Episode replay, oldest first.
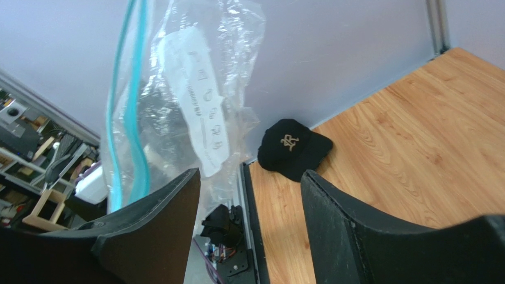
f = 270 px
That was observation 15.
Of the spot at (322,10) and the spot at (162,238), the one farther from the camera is the spot at (322,10).
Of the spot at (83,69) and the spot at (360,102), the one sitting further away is the spot at (360,102).
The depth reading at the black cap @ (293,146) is 77.2 centimetres.
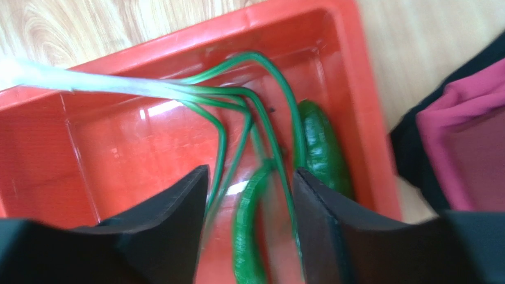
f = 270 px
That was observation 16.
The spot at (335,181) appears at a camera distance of 19.2 centimetres.
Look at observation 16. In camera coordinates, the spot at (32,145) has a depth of 23.2 centimetres.
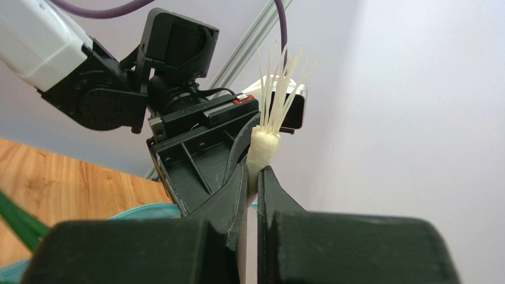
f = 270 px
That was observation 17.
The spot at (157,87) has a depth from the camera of 26.7 centimetres.
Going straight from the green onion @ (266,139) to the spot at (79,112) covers 19.4 centimetres.
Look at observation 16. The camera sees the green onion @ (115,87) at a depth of 18.4 centimetres.
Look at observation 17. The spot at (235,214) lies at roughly 8.2 centimetres from the camera.
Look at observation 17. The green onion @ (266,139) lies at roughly 12.4 centimetres from the camera.
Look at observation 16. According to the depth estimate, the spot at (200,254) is 26.5 centimetres from the camera.
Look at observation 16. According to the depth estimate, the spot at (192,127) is 24.7 centimetres from the camera.
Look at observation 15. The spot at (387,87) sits 79.0 centimetres from the camera.
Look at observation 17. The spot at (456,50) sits 34.5 centimetres from the camera.
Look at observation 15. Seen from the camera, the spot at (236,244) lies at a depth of 73.1 centimetres.
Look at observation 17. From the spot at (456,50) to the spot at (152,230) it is 43.9 centimetres.
